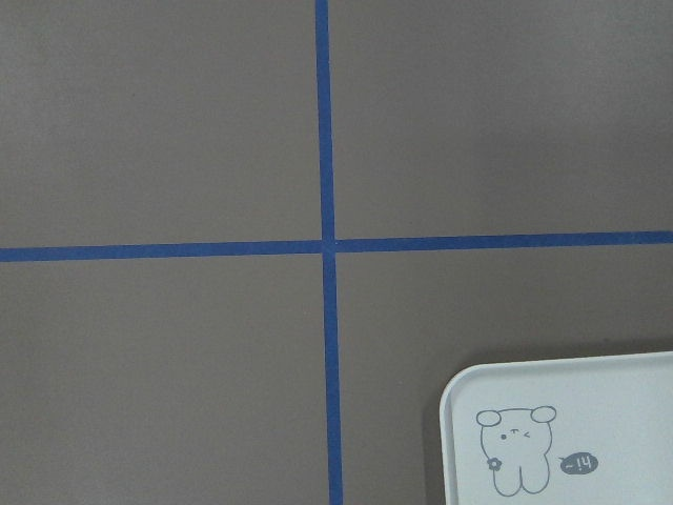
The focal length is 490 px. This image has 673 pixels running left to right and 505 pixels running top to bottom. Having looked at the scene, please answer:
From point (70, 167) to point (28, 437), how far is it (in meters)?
0.199

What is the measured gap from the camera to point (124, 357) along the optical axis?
14.06 inches

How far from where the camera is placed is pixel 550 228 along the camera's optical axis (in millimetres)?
373

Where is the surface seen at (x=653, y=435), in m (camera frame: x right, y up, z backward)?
(0.237, -0.135, -0.364)

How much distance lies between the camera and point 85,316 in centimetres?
35.8

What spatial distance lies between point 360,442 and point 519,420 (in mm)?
119

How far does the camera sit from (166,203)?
365 mm

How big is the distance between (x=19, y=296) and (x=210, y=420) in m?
0.167

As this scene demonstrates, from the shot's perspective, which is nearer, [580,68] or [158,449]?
[158,449]

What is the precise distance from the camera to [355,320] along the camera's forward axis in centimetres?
36.4

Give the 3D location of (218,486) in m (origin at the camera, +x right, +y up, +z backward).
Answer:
(-0.086, -0.167, -0.354)

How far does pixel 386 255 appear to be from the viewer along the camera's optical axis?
14.49 inches

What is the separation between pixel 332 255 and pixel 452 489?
0.192 meters

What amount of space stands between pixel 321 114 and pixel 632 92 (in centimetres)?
24.5

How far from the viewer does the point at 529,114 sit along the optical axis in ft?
1.242

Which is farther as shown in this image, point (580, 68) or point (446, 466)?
point (580, 68)

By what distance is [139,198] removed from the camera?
1.197 ft

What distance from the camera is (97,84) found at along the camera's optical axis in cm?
36.9

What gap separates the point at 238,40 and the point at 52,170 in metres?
0.171

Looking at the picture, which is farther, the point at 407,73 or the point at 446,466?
the point at 407,73

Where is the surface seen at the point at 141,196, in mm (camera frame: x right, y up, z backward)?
(-146, 44, -365)
